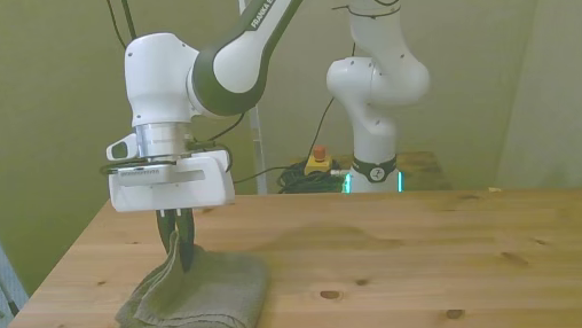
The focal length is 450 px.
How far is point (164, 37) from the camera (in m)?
0.638
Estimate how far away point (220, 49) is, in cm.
58.8
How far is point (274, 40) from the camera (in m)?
0.627
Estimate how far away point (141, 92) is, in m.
0.633
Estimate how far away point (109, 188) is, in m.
0.700
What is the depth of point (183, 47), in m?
0.666
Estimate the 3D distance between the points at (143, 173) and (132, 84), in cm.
13.0
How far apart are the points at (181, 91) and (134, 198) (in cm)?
18.0
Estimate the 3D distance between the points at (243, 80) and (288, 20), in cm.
12.5
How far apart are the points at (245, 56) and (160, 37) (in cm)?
13.6
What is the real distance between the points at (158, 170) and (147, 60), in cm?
15.5
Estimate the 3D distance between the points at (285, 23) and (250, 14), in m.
0.055
